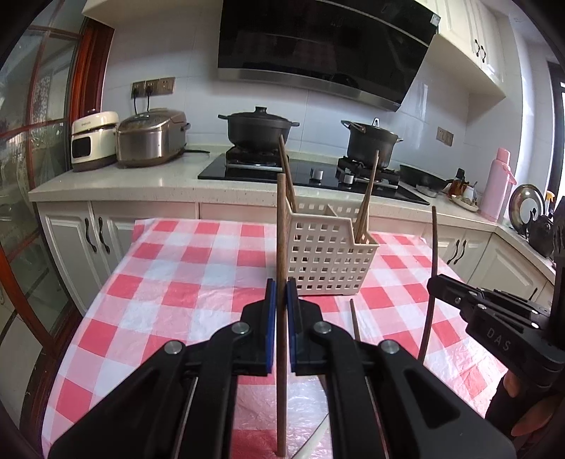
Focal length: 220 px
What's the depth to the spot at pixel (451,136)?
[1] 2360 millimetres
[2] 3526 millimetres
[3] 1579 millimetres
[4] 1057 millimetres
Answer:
[4]
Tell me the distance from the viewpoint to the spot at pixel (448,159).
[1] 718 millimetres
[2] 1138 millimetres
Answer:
[2]
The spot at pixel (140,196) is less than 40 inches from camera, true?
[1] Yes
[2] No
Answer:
[1]
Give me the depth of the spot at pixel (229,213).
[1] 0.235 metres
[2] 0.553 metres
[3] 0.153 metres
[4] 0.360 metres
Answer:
[2]
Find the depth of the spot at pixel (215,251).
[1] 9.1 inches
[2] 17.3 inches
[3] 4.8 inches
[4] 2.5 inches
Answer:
[2]
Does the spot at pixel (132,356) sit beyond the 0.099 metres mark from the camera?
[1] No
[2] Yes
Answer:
[2]
